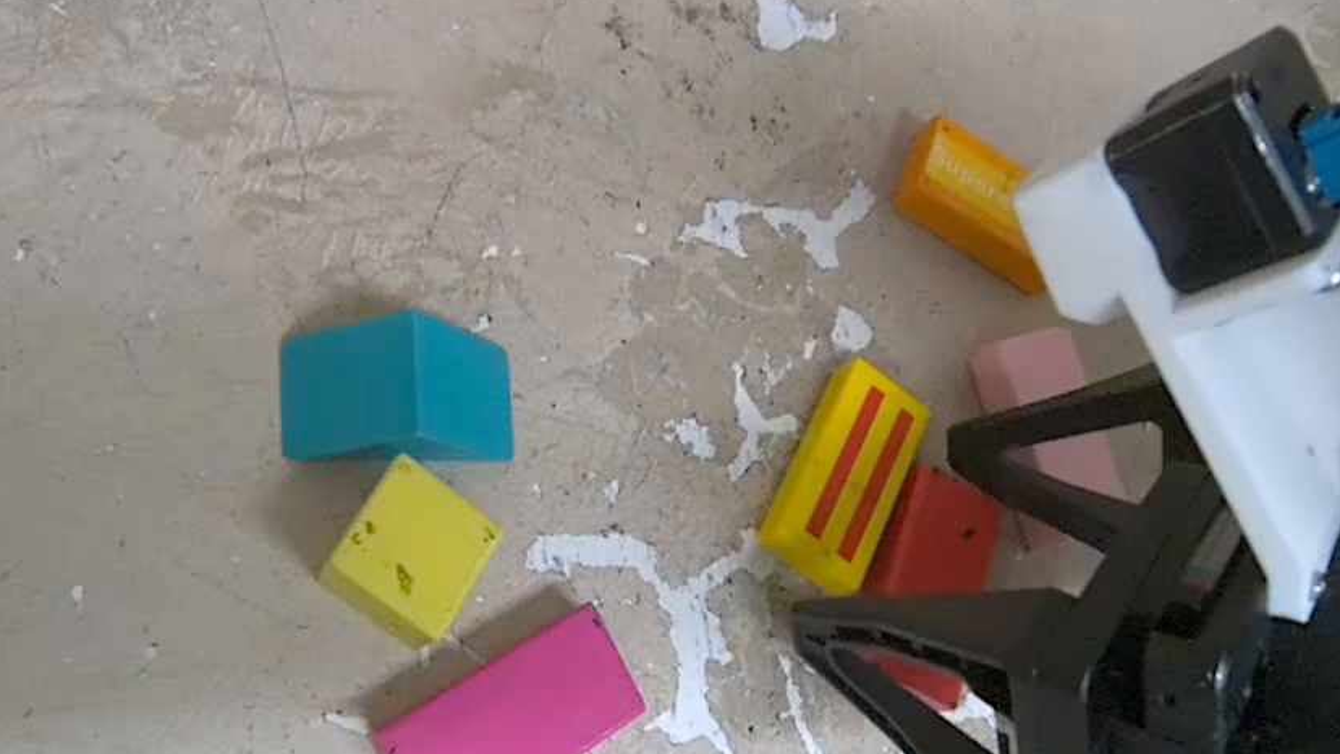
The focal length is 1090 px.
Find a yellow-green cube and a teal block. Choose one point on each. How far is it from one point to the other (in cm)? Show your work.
Yellow-green cube: pixel (418, 546), depth ≈ 24.4 cm
Teal block: pixel (397, 384), depth ≈ 25.5 cm
Difference across the image ≈ 3.5 cm
Depth difference = 25.5 - 24.4 = 1.1 cm
Distance = √(difference across the image² + depth difference²) = √(3.5² + 1.1²) = 3.7 cm
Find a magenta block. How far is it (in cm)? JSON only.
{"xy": [547, 701], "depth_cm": 26.1}
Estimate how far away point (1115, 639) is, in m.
0.21
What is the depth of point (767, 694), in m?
0.30
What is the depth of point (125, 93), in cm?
27.4
